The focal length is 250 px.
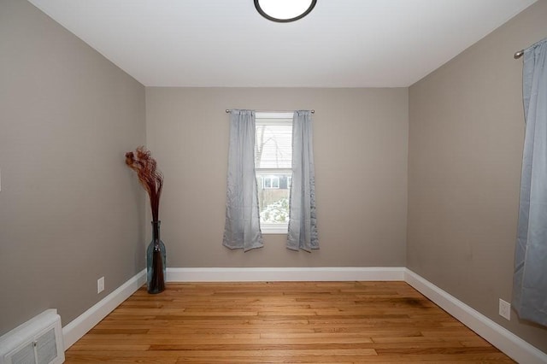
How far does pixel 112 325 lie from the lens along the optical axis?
223 cm

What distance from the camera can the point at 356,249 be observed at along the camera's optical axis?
3229 millimetres

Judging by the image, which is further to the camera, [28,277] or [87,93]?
[87,93]

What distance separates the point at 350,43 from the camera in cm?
217

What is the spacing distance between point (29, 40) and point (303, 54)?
6.77 ft

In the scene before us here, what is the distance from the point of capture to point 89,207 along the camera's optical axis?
2.20 metres

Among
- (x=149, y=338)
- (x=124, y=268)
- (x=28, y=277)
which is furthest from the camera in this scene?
(x=124, y=268)

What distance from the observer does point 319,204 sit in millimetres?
3219

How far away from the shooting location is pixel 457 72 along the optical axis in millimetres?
2355

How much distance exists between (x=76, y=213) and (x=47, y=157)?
0.51 m

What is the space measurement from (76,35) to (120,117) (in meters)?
0.80

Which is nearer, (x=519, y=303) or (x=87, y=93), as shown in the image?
(x=519, y=303)

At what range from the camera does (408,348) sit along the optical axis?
6.36ft

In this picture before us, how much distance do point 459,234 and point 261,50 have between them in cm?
254

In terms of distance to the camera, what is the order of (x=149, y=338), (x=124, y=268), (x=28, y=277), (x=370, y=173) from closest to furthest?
(x=28, y=277), (x=149, y=338), (x=124, y=268), (x=370, y=173)

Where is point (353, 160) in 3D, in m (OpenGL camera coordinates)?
(1.04, 0.28, -3.22)

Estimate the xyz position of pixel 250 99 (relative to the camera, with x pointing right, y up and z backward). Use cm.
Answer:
(-29, 106, -318)

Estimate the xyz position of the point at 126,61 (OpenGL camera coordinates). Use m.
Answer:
(-1.48, 1.22, -2.50)

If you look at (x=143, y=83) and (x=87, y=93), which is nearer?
(x=87, y=93)

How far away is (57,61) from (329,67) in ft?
7.78

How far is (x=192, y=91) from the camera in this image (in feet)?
10.4

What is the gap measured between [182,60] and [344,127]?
2033mm

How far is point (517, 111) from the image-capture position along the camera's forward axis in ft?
5.88
